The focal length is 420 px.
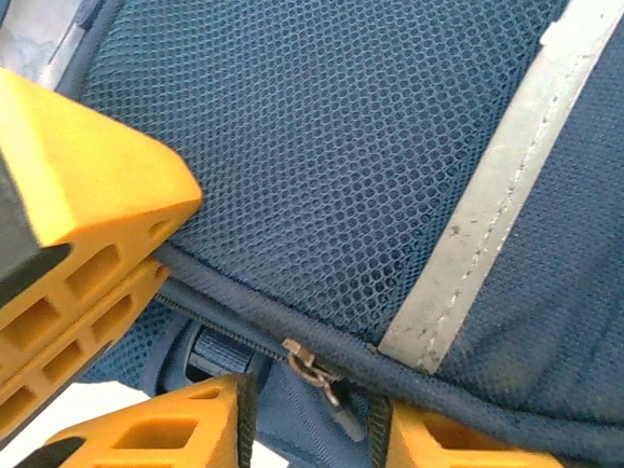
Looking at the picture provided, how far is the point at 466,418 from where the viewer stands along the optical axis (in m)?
0.07

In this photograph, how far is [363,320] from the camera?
0.261ft

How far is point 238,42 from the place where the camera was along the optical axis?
0.10m

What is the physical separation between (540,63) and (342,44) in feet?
0.13

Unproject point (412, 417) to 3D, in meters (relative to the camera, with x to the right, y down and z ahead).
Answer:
(0.017, 0.031, 0.070)

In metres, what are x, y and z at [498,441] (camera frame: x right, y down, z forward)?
(0.029, 0.032, 0.064)

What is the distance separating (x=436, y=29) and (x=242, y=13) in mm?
45

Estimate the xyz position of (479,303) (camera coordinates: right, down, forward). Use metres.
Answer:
(0.030, 0.013, 0.076)

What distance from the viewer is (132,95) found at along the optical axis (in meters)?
0.10

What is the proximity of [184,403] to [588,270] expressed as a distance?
0.08 m

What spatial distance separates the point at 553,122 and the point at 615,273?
3.1cm

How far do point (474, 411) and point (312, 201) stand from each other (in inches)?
1.90

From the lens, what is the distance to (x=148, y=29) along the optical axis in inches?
3.99

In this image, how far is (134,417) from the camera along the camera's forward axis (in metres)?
0.07

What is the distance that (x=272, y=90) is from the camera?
0.09 metres

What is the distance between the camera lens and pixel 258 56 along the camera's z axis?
97 millimetres

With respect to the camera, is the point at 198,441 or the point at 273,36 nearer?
the point at 198,441

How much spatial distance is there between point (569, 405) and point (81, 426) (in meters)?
0.08

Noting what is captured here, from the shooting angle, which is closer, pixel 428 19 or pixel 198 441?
pixel 198 441

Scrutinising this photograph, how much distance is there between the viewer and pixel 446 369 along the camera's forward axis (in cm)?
7.5

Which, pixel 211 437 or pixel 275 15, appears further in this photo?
pixel 275 15
